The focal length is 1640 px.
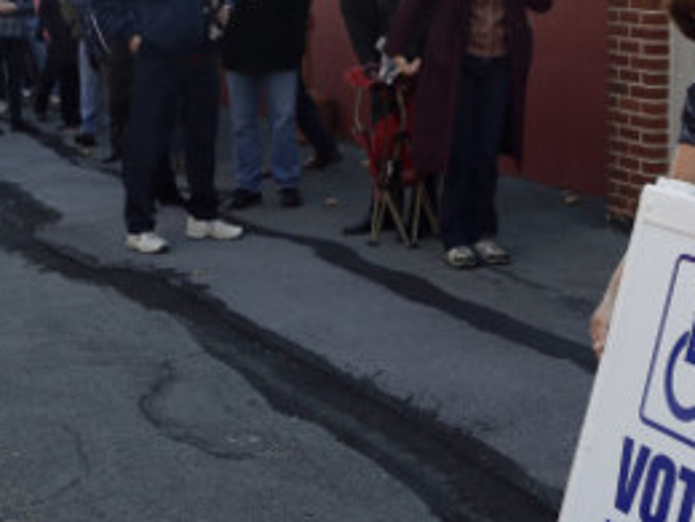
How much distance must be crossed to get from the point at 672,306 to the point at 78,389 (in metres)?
3.74

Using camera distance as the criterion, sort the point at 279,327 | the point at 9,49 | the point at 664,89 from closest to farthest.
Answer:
the point at 279,327
the point at 664,89
the point at 9,49

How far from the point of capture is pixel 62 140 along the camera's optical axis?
49.7 ft

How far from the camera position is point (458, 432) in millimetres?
6008

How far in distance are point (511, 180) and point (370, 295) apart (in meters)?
3.73

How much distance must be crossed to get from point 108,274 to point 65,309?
85 centimetres

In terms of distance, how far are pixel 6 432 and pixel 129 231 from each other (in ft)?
11.6

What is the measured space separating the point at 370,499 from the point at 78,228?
541 centimetres

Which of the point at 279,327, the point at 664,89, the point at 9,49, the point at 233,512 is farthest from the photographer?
the point at 9,49

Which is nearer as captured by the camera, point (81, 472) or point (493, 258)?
point (81, 472)

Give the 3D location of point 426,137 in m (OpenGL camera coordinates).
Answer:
(0.42, 0.65, -8.73)

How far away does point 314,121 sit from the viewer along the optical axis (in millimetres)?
12478

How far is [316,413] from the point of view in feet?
20.7

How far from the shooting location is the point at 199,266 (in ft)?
29.8

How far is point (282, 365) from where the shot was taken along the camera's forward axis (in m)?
7.02

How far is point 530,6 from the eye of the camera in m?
8.66

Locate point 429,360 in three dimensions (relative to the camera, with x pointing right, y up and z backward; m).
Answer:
(0.35, -0.42, -6.98)

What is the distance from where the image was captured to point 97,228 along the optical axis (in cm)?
1033

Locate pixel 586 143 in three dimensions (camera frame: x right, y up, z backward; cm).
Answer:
(160, 79, -1091)

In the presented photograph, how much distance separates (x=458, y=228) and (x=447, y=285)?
527 millimetres

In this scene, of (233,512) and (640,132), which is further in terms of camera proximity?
(640,132)

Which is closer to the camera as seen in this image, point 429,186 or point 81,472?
point 81,472

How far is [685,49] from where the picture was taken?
9.00 meters
